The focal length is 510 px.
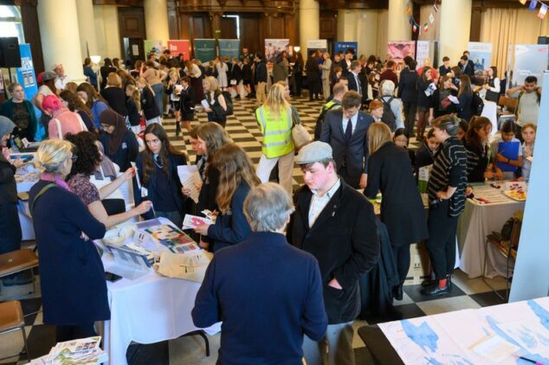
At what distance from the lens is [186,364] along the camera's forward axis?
3.44 meters

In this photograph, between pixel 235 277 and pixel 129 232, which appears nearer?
pixel 235 277

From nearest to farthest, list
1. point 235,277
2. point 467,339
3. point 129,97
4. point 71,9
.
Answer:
1. point 235,277
2. point 467,339
3. point 129,97
4. point 71,9

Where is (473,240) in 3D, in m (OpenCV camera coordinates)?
(1.77, 0.52, 4.37)

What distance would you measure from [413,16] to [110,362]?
15.3 metres

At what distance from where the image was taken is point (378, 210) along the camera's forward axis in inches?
164

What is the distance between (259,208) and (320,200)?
82 cm

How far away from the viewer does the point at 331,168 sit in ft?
8.12

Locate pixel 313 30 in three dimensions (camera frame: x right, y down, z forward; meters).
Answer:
(1.49, -5.76, 19.16)

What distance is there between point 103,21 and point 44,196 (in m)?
17.0

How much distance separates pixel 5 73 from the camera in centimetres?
1439

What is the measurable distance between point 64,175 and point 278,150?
3057 millimetres

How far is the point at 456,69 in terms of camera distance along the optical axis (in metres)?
9.83

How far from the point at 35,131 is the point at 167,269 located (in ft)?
17.0

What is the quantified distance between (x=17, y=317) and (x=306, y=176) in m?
2.15

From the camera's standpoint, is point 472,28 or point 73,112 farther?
point 472,28

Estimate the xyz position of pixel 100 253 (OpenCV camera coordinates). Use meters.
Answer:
(-1.02, 0.42, 3.13)

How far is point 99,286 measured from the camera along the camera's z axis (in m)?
2.88

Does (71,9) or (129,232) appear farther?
(71,9)

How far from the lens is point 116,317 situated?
3.06 metres

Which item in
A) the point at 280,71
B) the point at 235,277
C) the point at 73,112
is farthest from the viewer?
the point at 280,71

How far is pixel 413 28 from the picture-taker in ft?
52.2

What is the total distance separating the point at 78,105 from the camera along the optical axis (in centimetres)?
591
